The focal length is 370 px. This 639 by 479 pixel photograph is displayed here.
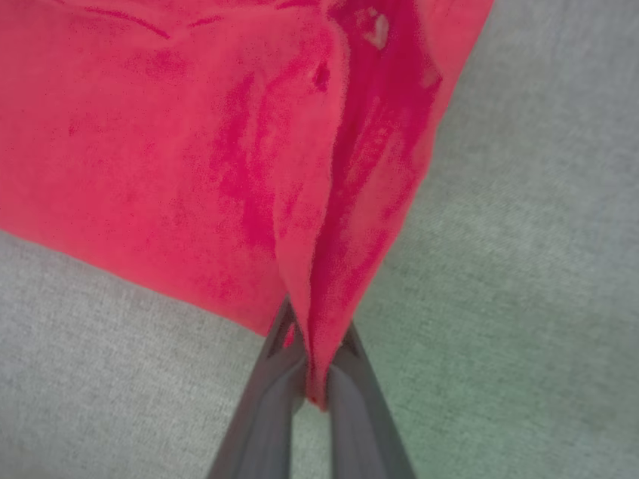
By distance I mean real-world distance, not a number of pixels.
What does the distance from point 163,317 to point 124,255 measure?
0.03m

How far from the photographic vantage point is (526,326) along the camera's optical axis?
125 mm

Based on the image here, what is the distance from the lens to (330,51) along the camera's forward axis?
0.11 m

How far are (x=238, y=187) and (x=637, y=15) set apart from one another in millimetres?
158

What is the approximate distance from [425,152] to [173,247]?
0.09 m

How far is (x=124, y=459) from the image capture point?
0.444 feet

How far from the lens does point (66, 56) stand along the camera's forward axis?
4.79 inches

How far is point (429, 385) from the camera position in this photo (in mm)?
128

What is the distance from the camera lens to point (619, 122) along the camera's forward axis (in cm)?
12.7

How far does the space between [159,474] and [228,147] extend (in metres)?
0.12

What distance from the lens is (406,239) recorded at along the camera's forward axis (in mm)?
126

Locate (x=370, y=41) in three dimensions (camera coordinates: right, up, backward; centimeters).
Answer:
(1.6, 6.2, -11.4)

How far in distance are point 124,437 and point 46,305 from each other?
0.192ft

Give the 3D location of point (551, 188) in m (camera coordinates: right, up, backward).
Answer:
(0.078, 0.017, -0.126)

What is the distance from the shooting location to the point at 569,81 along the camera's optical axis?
128 millimetres

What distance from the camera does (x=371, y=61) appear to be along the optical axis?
0.375ft

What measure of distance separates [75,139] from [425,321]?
13.6 centimetres

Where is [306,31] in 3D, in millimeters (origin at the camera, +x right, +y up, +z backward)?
(-4, 65, -113)
